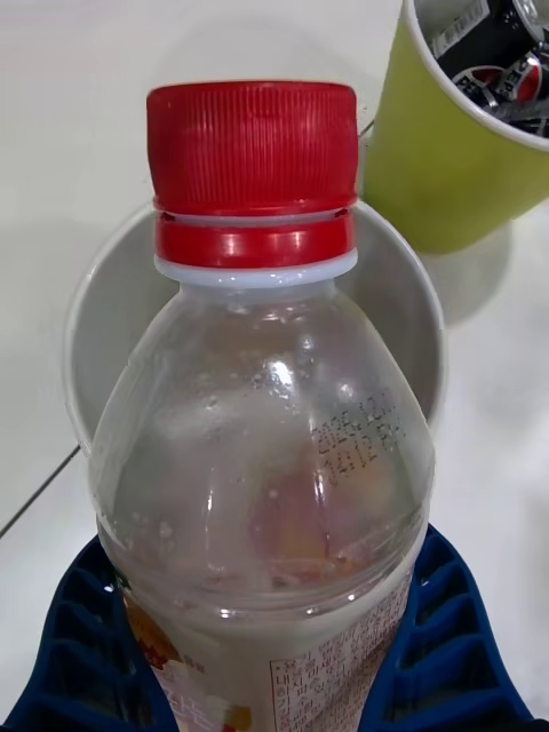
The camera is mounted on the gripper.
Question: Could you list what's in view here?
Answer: I can see a clear plastic bottle with a red cap, blue gripper fingers, a white bin, and a yellow-green bin holding black cans, all on a pale floor.

Question: distance camera pixel x=42, y=296
In centimeters, please. Round it. Number only.
Answer: 47

Question: What's the distance from my viewpoint to pixel x=459, y=470? In centimeters, please. Round it. Number only.
Answer: 46

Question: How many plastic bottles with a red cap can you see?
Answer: There is one plastic bottle with a red cap.

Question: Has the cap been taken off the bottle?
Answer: No, it's still on.

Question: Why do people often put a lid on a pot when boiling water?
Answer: A lid traps heat and steam, so the water boils faster.

Question: Tell me how far into the scene the gray bin at x=102, y=319 sits, measured from the camera. In centimeters, please. Round it. Number only.
Answer: 26

Question: Find the distance between pixel x=451, y=384 and the camera. In centimeters, please. Round it. Number only.
Answer: 47

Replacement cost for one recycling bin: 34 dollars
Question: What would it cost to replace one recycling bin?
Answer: Replacing one recycling bin would cost 34 dollars.

